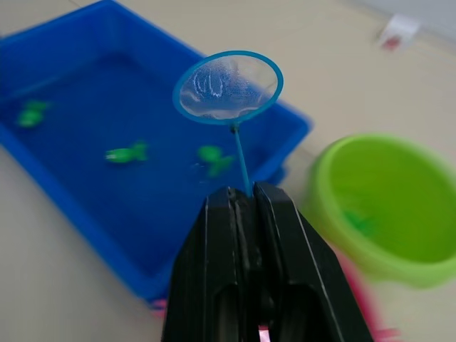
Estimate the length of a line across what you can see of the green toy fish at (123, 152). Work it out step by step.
Real size ≈ 4.0 cm
Edge pixels: (106, 155), (145, 150)
Size in pixels = √((145 − 106)² + (155 − 150)²) = 39 px
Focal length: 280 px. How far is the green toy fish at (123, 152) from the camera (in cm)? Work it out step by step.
Distance from the camera = focal length × real size ÷ size in pixels = 280 × 4.0 ÷ 39 = 28.7 cm
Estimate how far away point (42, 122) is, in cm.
31.3
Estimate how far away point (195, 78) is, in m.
0.203
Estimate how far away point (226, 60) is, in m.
0.204
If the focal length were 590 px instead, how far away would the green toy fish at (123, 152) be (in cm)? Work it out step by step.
Distance from the camera = focal length × real size ÷ size in pixels = 590 × 4.0 ÷ 39 = 60.5 cm
